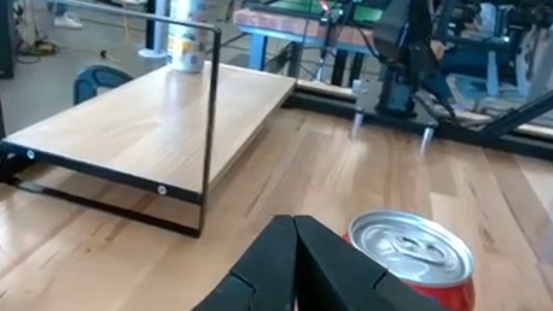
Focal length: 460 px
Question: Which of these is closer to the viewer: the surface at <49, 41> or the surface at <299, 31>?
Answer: surface at <299, 31>

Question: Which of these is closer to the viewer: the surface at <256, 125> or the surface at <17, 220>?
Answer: surface at <17, 220>

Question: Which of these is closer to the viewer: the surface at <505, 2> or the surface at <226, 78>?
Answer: surface at <226, 78>

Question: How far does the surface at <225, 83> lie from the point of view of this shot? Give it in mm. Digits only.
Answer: 680

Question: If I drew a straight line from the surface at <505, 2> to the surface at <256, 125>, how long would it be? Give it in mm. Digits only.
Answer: 1639

